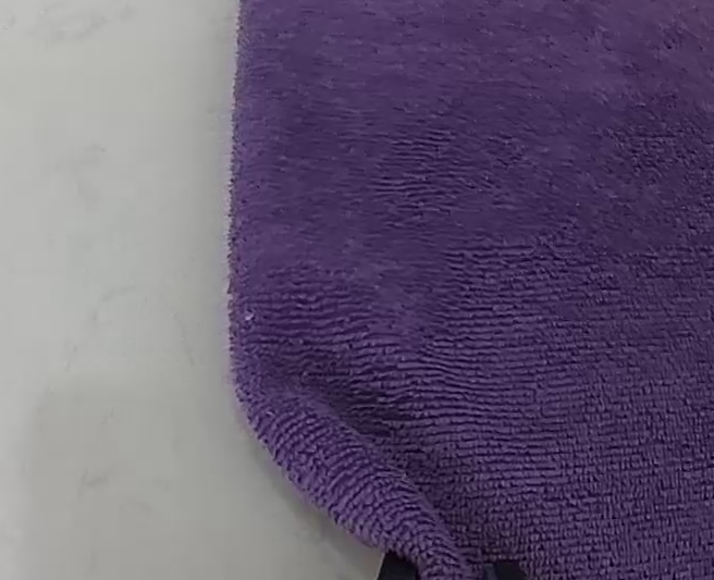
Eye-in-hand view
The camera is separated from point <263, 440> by 17cm.
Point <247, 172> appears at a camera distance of 20cm.
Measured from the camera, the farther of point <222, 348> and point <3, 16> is point <3, 16>.
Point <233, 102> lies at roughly 22cm from the camera.
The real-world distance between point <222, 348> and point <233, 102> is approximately 7cm.
